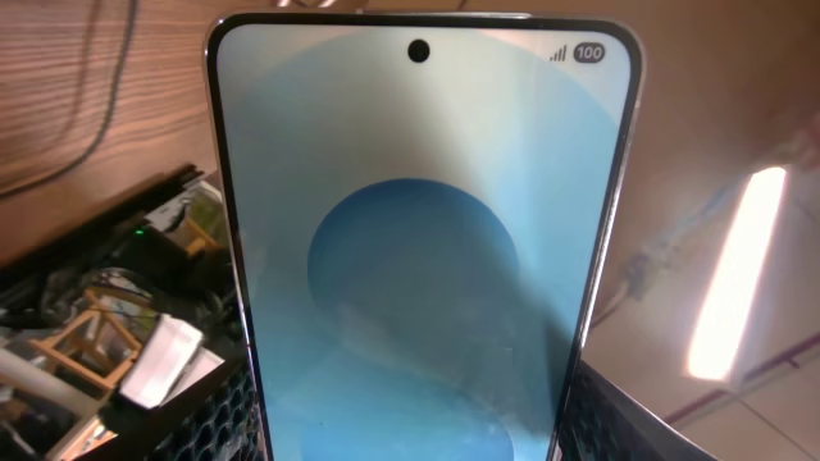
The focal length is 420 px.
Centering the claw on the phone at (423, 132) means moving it 0.3 centimetres right and 5.6 centimetres up.
